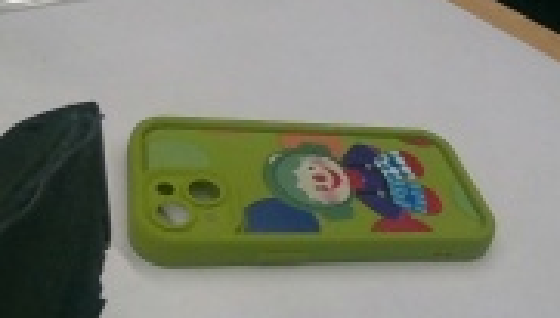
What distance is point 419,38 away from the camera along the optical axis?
0.440 meters

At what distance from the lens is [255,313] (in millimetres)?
242

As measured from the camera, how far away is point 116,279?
9.48 inches

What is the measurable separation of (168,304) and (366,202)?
0.092 m

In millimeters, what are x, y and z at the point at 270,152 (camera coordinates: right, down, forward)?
(-4, -3, 295)

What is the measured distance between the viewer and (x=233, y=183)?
0.275 m

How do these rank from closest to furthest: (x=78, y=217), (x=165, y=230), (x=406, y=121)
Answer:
(x=78, y=217) < (x=165, y=230) < (x=406, y=121)

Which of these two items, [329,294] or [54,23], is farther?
[54,23]

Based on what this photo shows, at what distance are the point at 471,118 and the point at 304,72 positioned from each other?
9.7 cm

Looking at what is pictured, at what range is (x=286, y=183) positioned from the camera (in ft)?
0.921

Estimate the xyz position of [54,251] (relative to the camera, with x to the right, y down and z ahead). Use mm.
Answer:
(-25, 10, 77)

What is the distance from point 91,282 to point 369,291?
184mm

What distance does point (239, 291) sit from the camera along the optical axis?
248 millimetres

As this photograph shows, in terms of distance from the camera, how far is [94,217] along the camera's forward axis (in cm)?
8.8

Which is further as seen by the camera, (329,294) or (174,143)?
(174,143)

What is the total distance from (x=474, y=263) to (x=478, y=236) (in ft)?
0.044

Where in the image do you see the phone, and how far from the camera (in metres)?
[307,189], 0.280 metres

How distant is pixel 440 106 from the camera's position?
0.377 m
